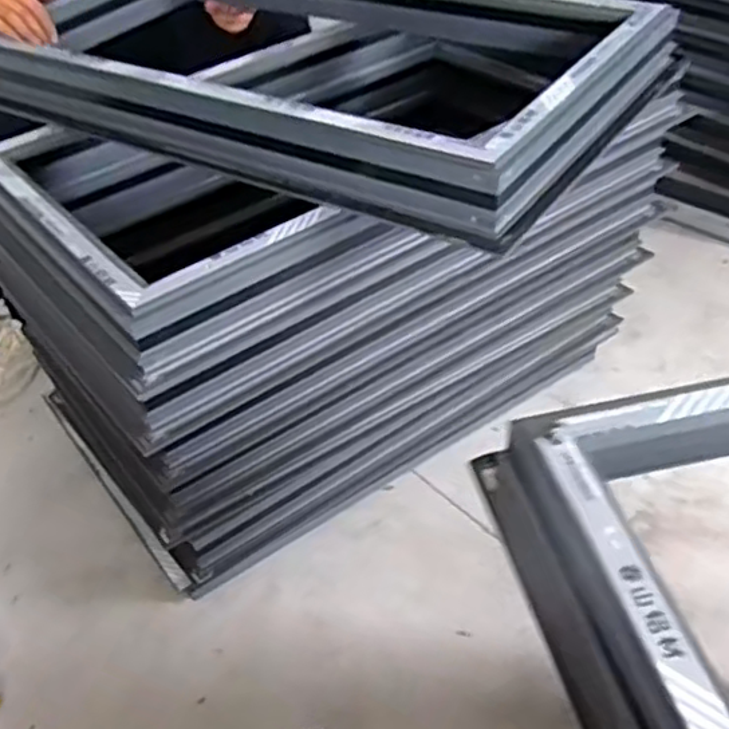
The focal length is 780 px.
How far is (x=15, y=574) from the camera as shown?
1.19 metres

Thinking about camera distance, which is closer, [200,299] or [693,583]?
[200,299]

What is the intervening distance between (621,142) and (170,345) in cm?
71.6

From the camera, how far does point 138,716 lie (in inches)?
38.98

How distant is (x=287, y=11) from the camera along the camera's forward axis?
1555 millimetres

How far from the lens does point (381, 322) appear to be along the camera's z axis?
1.05 metres

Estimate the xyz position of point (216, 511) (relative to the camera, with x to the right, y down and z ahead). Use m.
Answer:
(-0.204, 0.203, 1.041)

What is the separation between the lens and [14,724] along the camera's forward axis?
3.238 ft

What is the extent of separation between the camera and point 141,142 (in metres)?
1.20

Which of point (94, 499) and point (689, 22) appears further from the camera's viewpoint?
point (689, 22)

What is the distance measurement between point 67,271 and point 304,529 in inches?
21.75

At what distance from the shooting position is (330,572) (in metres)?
1.18

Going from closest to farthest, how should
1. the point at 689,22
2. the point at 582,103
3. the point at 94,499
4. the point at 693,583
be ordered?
the point at 582,103 → the point at 693,583 → the point at 94,499 → the point at 689,22

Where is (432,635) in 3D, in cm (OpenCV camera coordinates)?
(9.9, 40.1, 110.6)

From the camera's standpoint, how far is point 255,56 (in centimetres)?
129.5

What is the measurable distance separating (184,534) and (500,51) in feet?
3.28

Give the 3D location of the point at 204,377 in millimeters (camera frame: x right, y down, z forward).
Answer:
(-181, 17, 871)

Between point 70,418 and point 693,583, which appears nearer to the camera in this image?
point 693,583

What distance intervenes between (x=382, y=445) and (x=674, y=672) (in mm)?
794

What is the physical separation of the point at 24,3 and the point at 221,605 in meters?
0.92

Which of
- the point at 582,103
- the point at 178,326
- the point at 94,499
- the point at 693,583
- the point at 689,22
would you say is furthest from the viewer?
the point at 689,22

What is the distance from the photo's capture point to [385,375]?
112.8 centimetres

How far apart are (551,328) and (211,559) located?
2.249 ft
